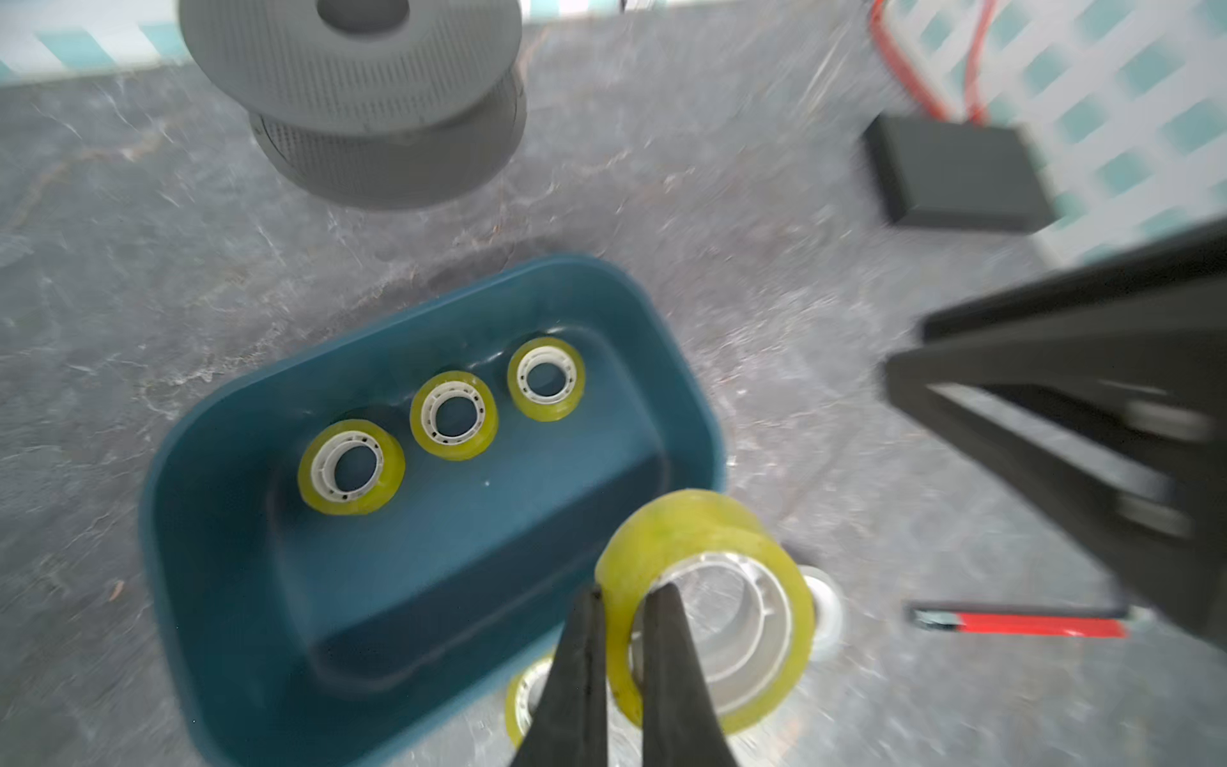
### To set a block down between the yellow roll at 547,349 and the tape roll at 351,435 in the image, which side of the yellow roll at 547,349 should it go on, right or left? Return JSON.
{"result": "left"}

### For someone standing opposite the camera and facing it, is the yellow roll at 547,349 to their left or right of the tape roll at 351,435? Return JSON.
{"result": "left"}

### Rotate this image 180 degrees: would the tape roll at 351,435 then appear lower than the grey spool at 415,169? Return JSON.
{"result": "no"}

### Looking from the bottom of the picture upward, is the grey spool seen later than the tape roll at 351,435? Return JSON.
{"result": "yes"}

